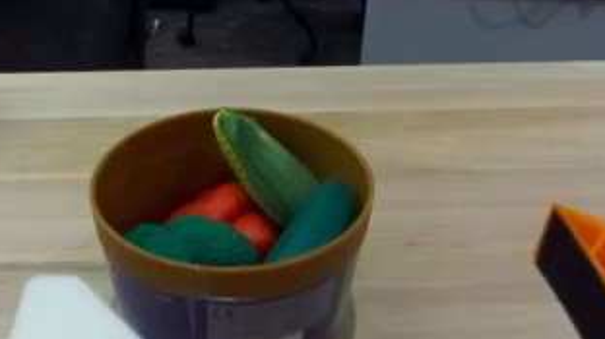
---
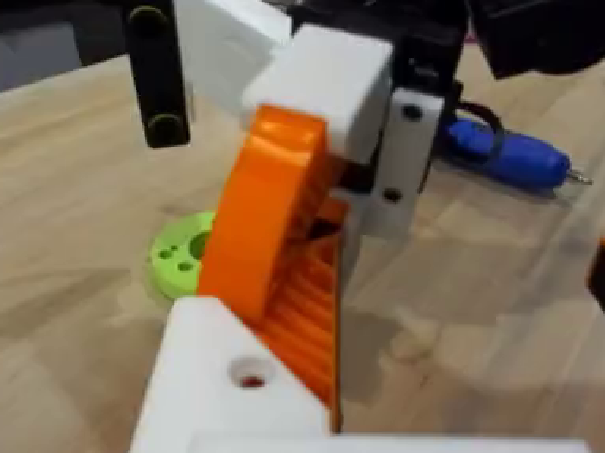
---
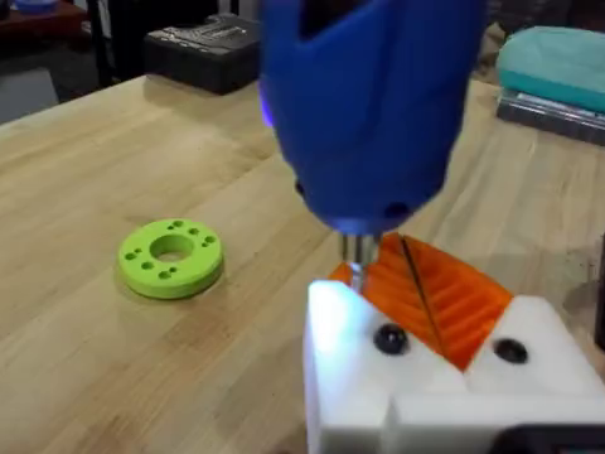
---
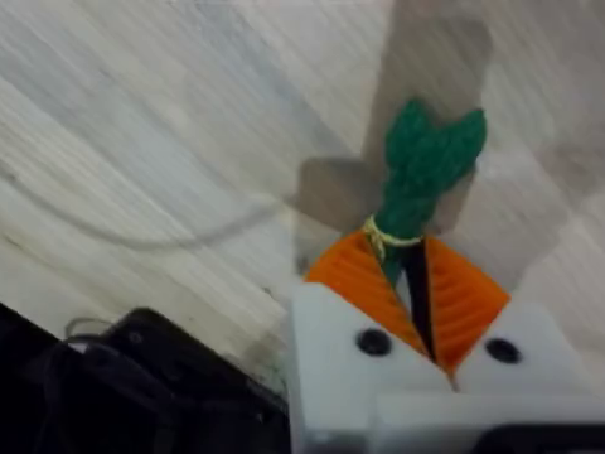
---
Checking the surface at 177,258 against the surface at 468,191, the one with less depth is the surface at 468,191.
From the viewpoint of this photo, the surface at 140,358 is 258 millimeters away.
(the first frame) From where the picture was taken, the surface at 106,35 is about 1147 millimeters away.
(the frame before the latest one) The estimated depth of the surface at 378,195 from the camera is 100 millimeters.
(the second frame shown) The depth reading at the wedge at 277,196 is 125 millimeters.
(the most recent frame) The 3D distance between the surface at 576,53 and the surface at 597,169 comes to 49 millimeters.
